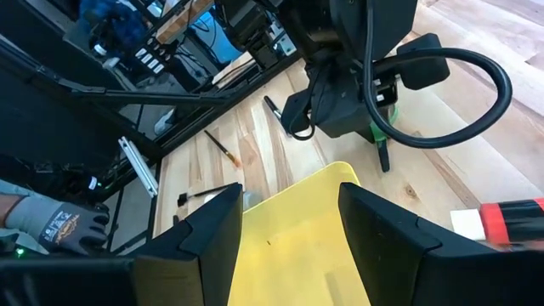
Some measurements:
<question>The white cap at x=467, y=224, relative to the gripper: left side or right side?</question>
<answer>right</answer>
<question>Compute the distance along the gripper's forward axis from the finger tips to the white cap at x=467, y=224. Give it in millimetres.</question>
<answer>approximately 105 mm</answer>
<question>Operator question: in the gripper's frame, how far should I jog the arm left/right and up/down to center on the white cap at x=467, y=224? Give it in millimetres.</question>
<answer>161 mm right, 88 mm down</answer>
